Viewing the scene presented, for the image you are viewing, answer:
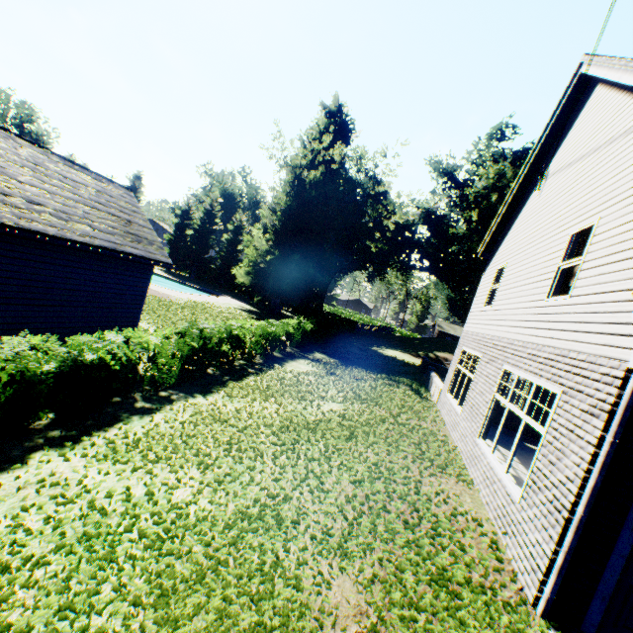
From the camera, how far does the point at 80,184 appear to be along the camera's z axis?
401 inches

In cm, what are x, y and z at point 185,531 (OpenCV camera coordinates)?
(-180, 295, 434)

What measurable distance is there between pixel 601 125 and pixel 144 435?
11942 millimetres

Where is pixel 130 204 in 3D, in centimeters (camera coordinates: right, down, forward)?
(-716, -431, 1215)

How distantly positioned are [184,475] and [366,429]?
5.06 m

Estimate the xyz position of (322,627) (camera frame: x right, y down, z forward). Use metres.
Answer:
(0.07, 3.38, 3.44)

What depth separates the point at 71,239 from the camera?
8.50m

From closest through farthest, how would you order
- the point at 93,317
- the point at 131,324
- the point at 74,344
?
the point at 74,344
the point at 93,317
the point at 131,324

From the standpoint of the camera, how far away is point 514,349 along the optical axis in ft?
25.1

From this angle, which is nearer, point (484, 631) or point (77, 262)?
point (484, 631)

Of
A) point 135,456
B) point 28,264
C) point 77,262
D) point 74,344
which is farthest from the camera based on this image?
point 77,262

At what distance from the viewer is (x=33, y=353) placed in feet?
19.9

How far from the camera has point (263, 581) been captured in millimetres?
3814

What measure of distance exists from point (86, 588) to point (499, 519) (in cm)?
628

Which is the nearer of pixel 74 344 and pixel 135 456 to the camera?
pixel 135 456

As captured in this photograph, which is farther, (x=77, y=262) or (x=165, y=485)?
(x=77, y=262)

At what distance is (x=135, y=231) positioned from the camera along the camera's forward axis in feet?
37.2

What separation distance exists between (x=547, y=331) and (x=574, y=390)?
1800mm

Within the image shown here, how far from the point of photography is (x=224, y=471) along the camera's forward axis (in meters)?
5.80

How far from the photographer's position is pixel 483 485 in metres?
6.88

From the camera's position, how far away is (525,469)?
954 cm

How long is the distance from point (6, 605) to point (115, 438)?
3.23 m

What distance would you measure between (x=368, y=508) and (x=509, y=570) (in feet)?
7.25
